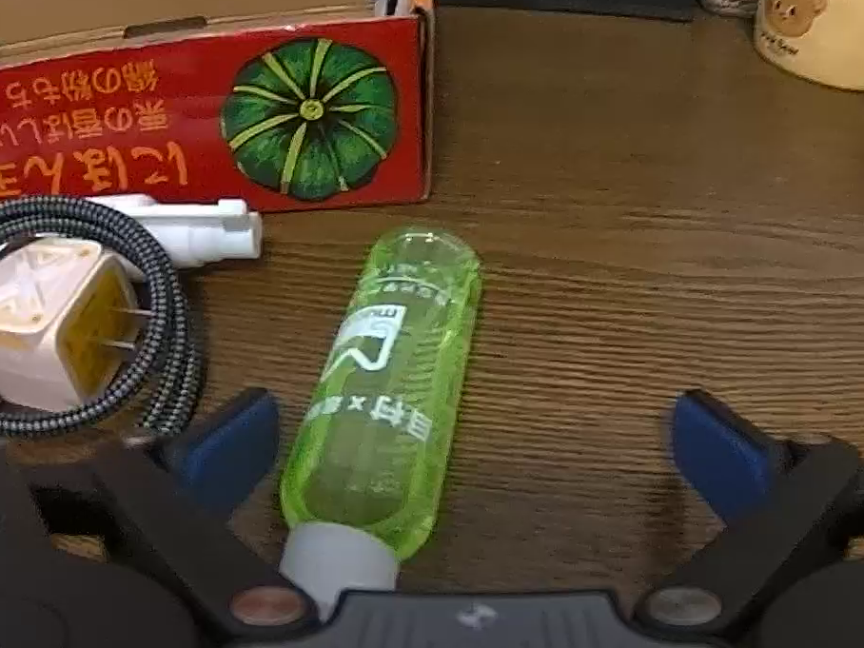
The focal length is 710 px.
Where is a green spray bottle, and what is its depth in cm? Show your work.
Location: (388, 392)
Endpoints: (309, 408), (451, 438)
Size in pixels = √((451 − 309)² + (438 − 408)²) = 145 px
True size ≈ 3.1 cm
Distance = focal length × true size / size in pixels = 710 × 3.1 / 145 = 15.2 cm
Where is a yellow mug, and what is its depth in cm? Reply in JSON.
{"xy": [850, 11], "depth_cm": 31.9}
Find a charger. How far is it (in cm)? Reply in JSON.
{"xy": [50, 325], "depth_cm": 15.4}
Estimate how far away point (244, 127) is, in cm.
22.4
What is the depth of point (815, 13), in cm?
32.9
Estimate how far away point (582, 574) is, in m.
0.139
